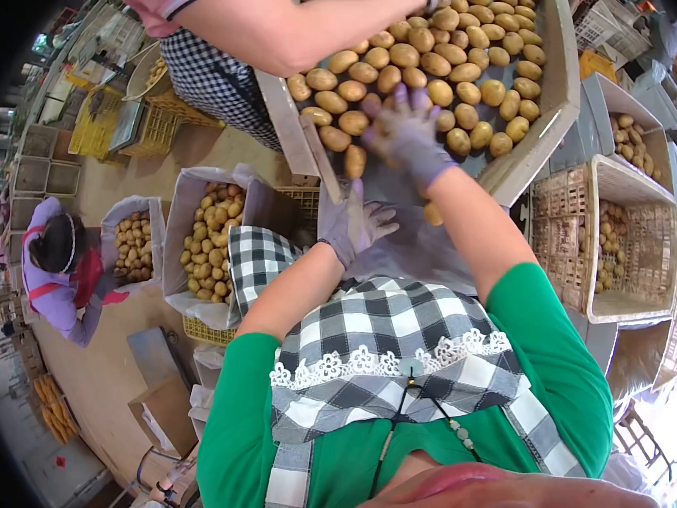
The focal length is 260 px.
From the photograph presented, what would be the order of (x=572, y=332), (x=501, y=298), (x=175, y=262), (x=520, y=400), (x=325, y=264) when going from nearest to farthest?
(x=520, y=400) < (x=572, y=332) < (x=501, y=298) < (x=325, y=264) < (x=175, y=262)

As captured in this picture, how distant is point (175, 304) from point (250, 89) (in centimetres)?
67.6

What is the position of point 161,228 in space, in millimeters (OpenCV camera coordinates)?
(-632, -95, 765)

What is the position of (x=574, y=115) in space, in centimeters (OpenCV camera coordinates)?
(41.0, -25.9, 26.6)

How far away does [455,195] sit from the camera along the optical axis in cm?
30.4

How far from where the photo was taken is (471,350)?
7.31 inches

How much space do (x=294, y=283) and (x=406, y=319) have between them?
0.546 ft

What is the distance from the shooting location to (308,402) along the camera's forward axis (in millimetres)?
174

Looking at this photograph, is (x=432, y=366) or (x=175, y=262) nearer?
(x=432, y=366)

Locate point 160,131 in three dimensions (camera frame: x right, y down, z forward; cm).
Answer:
(-128.9, -87.7, 137.9)

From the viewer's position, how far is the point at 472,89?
13.60 inches

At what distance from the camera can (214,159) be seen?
140.9cm

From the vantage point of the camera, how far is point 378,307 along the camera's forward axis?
277mm

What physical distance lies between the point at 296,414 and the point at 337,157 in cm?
43.5

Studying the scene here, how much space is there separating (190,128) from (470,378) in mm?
1943

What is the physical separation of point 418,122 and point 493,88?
0.558 ft

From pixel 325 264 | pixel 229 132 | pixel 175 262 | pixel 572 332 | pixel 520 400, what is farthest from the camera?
pixel 229 132

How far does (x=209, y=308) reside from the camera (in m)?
0.725

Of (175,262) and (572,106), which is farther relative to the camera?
(175,262)

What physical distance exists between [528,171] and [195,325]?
1.403 meters

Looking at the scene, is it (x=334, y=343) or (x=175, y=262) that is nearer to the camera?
(x=334, y=343)

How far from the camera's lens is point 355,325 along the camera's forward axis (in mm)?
246

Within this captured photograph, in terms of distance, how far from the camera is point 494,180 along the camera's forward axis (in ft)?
1.174
